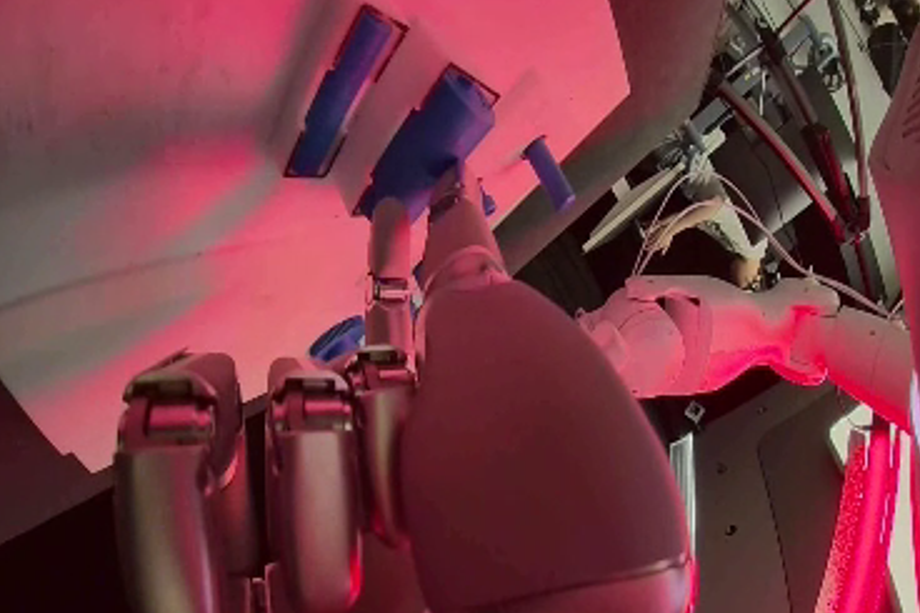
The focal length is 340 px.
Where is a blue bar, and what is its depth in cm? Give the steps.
Pixel: (346, 96)
Endpoints: (301, 176), (377, 13)
Size in pixels = √((377 - 301)² + (176 - 13)²) = 180 px
Actual size ≈ 5.5 cm
Distance = focal length × actual size / size in pixels = 340 × 5.5 / 180 = 10.4 cm
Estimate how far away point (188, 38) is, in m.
0.06
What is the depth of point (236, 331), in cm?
19.8
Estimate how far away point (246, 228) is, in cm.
13.3
